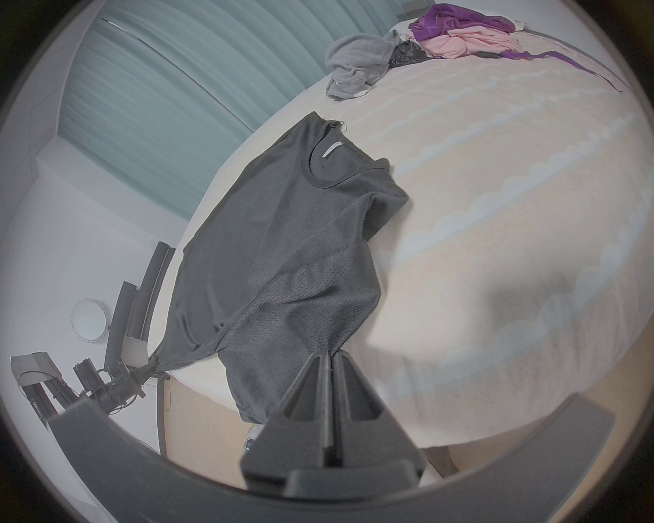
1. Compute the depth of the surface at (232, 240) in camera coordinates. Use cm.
About 27.0 centimeters
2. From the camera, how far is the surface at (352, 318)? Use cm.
About 10.6 centimeters
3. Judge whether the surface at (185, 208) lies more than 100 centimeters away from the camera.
Yes
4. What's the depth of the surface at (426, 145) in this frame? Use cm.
About 13.6 centimeters
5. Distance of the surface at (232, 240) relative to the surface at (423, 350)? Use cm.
About 29.2 centimeters
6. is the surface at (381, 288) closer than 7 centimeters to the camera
No
